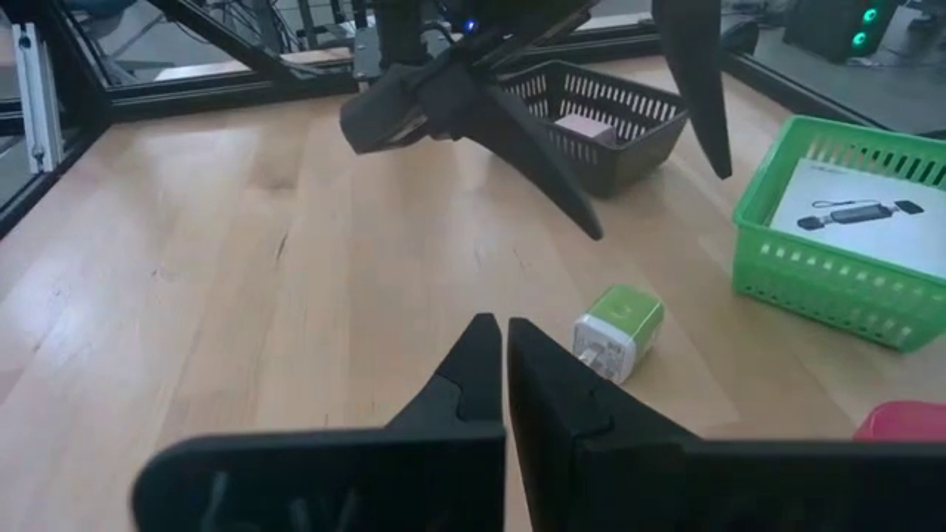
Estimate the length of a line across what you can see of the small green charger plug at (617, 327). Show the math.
Physical size ≈ 3.5 cm
Endpoints: (591, 307), (648, 350)
Apparent size = √((648 − 591)² + (350 − 307)²) = 71 px
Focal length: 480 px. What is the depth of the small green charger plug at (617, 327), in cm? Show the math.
Depth = focal length × physical size ÷ apparent size = 480 × 3.5 ÷ 71 = 23.7 cm
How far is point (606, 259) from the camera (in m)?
0.32
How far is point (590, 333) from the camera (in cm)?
24.3
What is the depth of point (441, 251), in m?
0.34
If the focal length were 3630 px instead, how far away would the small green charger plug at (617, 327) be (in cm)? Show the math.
Depth = focal length × physical size ÷ apparent size = 3630 × 3.5 ÷ 71 = 178.9 cm
